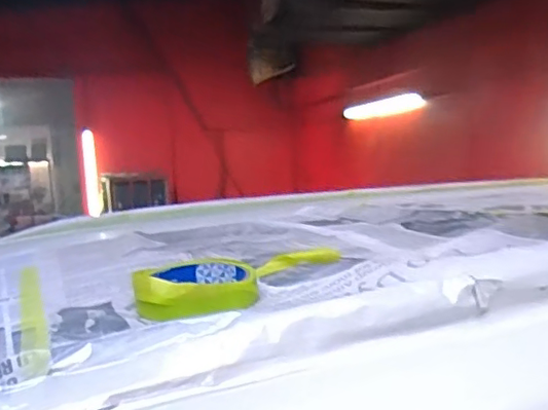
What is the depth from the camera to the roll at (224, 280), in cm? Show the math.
Edge pixels: (133, 291), (340, 258)
Actual size across the view ≈ 16.2 cm
Size in the image = √((340 - 133)² + (291 - 258)²) = 210 px
Focal length ≈ 620 px
Depth = focal length × actual size / size in the image = 620 × 16.2 / 210 = 47.8 cm
